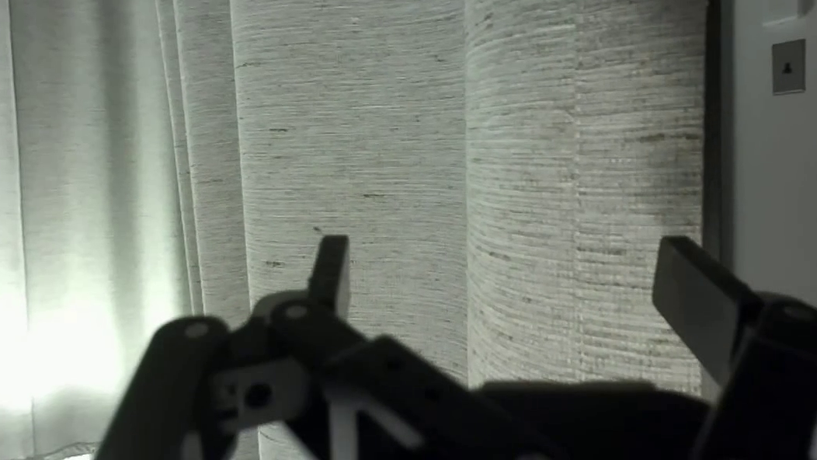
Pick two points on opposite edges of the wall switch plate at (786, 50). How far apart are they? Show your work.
Real span ≈ 9.7 cm
Edges: (788, 42), (790, 92)
Span in the image = √((790 − 788)² + (92 − 42)²) = 50 px
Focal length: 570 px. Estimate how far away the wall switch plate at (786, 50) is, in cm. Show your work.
Depth = focal length × real span / span in the image = 570 × 9.7 / 50 = 110.6 cm
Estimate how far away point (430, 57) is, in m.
0.340
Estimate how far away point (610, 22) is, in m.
0.173
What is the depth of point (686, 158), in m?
0.168
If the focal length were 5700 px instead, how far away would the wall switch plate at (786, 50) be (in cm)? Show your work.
Depth = focal length × real span / span in the image = 5700 × 9.7 / 50 = 1105.8 cm
